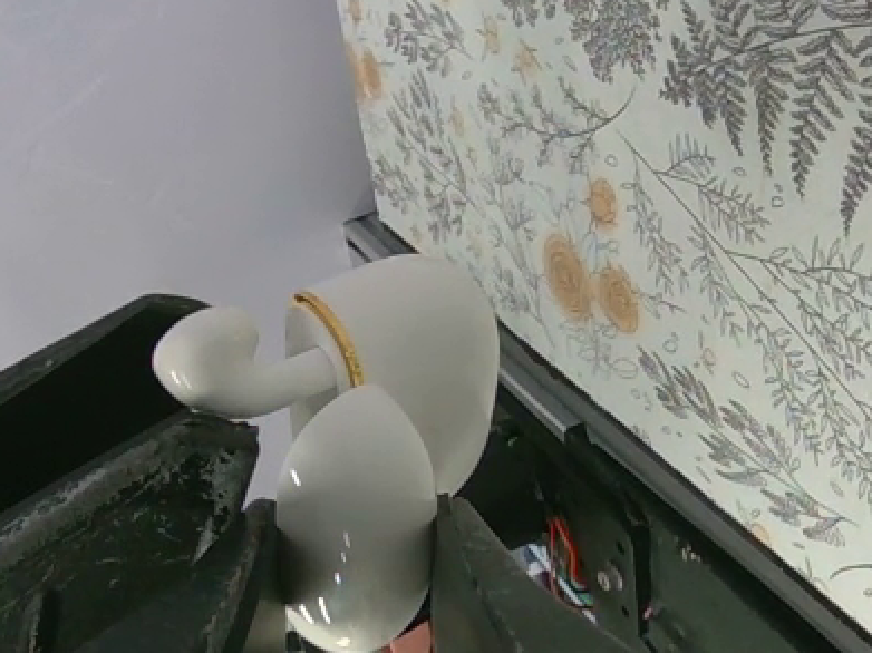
### Would a ruler show the white charging case as wider than 5 centimetres?
no

### What would a ruler say the white charging case is, lengthwise? Answer in cm. Leave out the unit.
3.7

